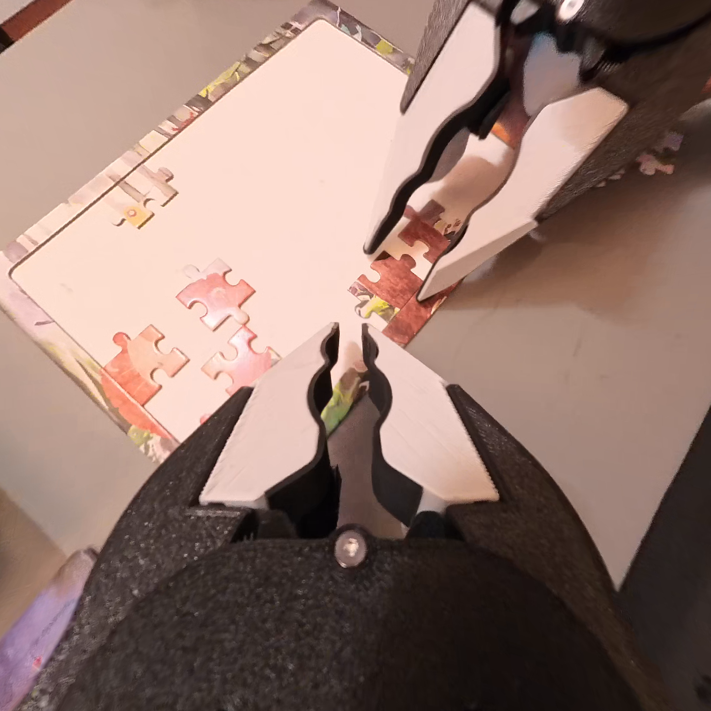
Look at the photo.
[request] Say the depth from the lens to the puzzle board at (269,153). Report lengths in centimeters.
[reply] 19.4
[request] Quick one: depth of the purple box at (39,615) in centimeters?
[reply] 13.7
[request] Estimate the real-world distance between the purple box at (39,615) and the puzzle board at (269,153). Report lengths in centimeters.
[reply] 27.3
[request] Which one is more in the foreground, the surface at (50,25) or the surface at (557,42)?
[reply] surface at (557,42)
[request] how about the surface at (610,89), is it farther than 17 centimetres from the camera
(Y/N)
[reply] N
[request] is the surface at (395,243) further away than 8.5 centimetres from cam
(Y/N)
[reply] Y
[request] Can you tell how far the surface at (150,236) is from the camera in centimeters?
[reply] 18.1
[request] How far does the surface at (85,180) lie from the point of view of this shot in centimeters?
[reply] 18.8
